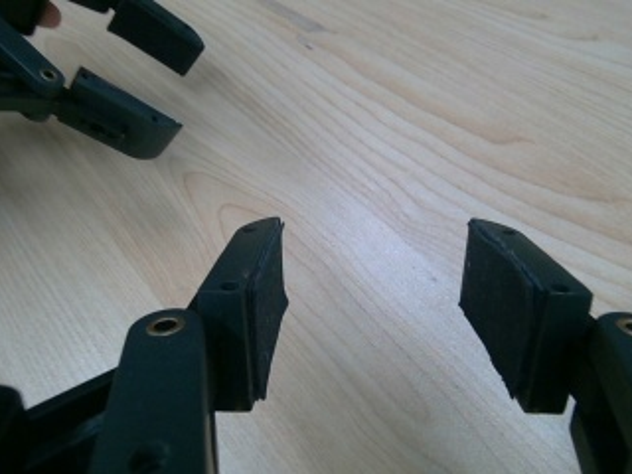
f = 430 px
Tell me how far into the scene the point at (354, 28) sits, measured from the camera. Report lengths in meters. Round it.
about 0.26 m
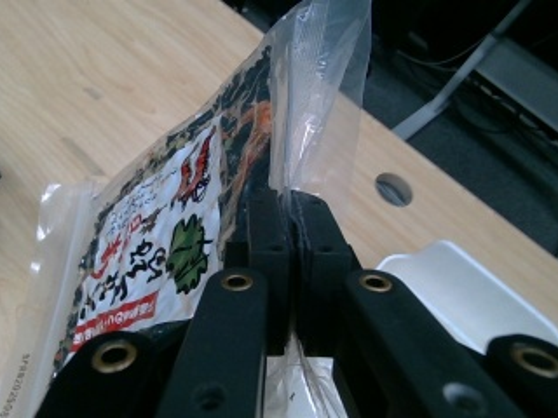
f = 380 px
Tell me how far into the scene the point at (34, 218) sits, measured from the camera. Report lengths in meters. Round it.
about 0.32 m
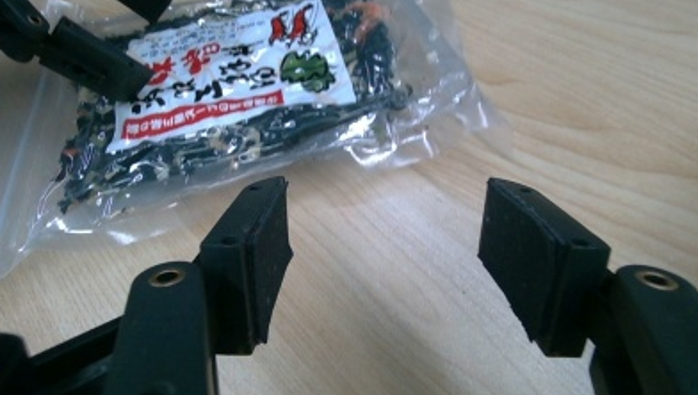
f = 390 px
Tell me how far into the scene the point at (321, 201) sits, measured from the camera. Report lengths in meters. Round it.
about 0.17 m
